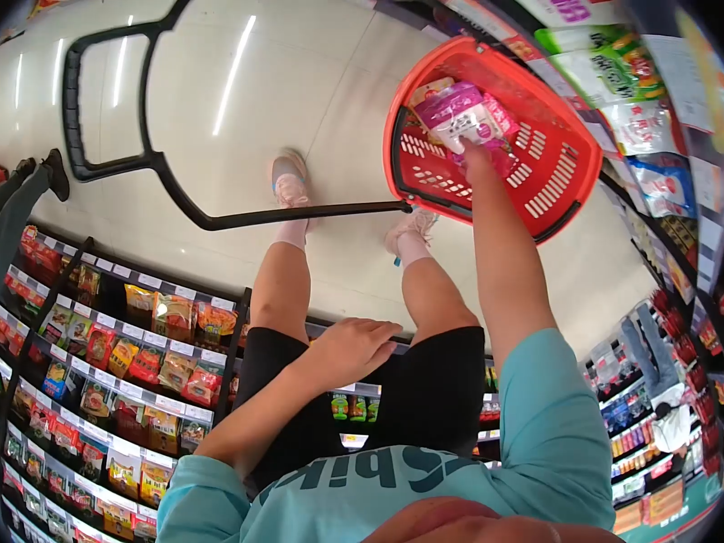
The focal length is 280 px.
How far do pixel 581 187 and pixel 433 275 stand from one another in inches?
17.07

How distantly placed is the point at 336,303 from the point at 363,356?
94.6cm

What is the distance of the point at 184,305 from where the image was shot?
3.161ft

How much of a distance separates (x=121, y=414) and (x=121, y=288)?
559mm

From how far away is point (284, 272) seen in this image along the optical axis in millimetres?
586

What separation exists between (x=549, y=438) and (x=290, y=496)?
0.24 metres

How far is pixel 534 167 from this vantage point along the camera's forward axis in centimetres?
59.8

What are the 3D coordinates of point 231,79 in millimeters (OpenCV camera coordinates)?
(-1490, -2252, 2393)

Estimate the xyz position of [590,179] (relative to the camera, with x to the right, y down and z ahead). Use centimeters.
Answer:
(50.6, -20.6, 43.1)

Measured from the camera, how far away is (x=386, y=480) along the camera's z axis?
8.59 inches

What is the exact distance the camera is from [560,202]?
520 millimetres

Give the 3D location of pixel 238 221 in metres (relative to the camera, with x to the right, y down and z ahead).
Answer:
(-0.147, -0.061, 0.304)

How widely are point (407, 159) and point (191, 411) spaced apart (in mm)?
980

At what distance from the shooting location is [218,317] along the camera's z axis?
1.04m

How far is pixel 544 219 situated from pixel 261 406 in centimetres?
68.8

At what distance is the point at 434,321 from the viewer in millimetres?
544

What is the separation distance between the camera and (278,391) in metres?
0.32

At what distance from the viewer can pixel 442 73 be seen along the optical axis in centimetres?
52.4
